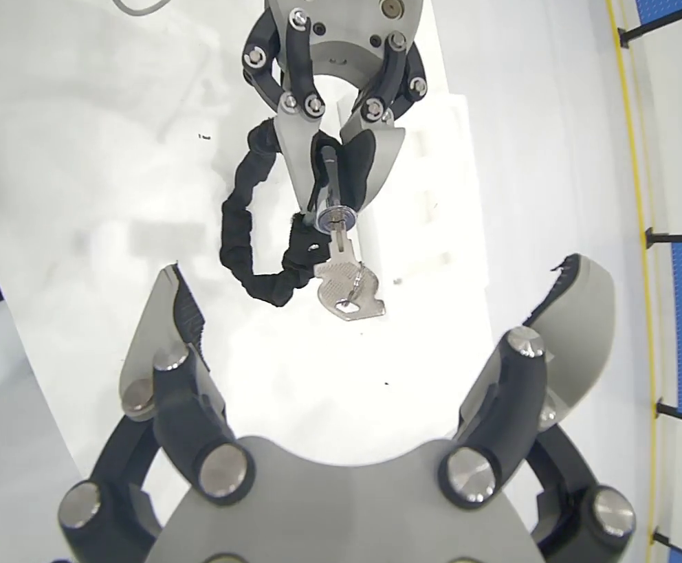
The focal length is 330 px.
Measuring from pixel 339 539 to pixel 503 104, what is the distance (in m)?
1.723

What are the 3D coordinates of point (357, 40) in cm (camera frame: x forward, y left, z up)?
(13.7, -0.7, 11.0)

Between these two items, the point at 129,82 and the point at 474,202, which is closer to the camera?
the point at 129,82

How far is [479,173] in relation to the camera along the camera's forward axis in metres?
1.339

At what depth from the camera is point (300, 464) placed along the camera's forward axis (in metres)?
0.064

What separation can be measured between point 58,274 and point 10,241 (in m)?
0.048

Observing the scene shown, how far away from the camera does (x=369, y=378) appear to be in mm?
488

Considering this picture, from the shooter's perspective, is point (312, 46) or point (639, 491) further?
point (639, 491)

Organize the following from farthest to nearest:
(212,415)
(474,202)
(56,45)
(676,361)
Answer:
(676,361), (474,202), (56,45), (212,415)

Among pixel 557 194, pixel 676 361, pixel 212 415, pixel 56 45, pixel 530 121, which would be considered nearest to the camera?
pixel 212 415

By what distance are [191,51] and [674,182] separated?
3.139 meters

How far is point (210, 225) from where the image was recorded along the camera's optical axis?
0.369 meters

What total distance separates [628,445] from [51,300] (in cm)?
336.2

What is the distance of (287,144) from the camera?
148 mm

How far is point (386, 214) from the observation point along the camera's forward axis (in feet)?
1.409

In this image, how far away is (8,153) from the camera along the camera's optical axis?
28.2cm

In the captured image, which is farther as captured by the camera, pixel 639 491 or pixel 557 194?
pixel 639 491

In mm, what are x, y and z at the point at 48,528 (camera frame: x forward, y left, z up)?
(850, 749, -634)

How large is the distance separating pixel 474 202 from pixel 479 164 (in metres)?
0.989

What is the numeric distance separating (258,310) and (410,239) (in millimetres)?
224

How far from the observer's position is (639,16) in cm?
176.2

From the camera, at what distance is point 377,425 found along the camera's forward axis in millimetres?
503

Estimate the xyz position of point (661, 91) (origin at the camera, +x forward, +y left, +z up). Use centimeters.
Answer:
(188.5, -223.8, 130.9)
